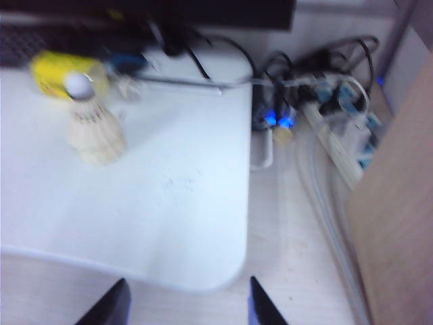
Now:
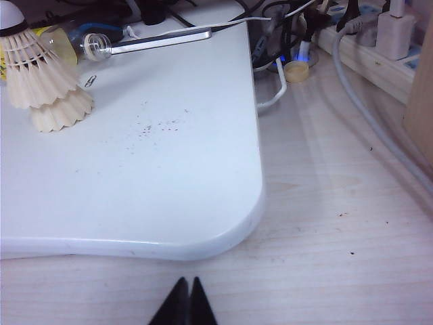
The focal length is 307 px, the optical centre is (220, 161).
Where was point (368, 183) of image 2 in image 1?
[311, 248]
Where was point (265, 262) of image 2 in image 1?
[236, 295]
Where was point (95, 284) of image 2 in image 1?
hidden
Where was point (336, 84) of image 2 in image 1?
[309, 155]
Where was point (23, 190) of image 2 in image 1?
[76, 219]
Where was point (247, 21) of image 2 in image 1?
[252, 85]
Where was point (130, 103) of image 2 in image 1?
[155, 151]
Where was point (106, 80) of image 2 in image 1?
[134, 119]
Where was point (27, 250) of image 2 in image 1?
[83, 268]
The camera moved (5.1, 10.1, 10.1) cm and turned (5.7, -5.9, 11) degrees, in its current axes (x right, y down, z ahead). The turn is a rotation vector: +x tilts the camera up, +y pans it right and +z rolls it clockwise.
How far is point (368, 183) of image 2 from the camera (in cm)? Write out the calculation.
In image 1: (311, 248)
Lens distortion: small
With the camera's turn undone = (311, 248) rotated by (-5.7, 5.9, -11) degrees = (369, 262)
Disparity in y = 262 - 183 = 79 px
Pixels from centre = 262 - 161 = 101 px
Depth = (focal length · move down - pixels from centre · move ahead) / disparity = (307 · 10.1 - 101 · 10.1) / 79 = (3100.7 - 1020.1) / 79 = 2080.6 / 79 = 26.3 cm
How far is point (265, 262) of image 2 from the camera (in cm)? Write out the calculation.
In image 1: (236, 295)
Lens distortion: small
With the camera's turn undone = (236, 295) rotated by (-5.7, 5.9, -11) degrees = (300, 326)
Disparity in y = 326 - 262 = 64 px
Pixels from centre = 326 - 161 = 165 px
Depth = (focal length · move down - pixels from centre · move ahead) / disparity = (307 · 10.1 - 165 · 10.1) / 64 = (3100.7 - 1666.5) / 64 = 1434.2 / 64 = 22.4 cm
